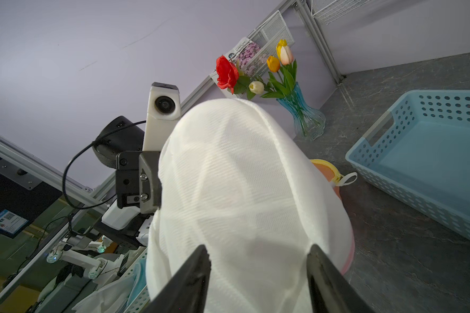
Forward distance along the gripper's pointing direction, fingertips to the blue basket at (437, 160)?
25.0 cm in the pointing direction.
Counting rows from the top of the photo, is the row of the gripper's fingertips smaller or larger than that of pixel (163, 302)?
The row number is smaller for the gripper's fingertips.
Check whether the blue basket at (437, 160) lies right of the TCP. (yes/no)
Yes
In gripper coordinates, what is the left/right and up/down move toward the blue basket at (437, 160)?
Move the gripper 35.6 cm to the right and 8.0 cm down.
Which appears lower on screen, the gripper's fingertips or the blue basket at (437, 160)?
In the image, the gripper's fingertips appear lower than the blue basket at (437, 160).
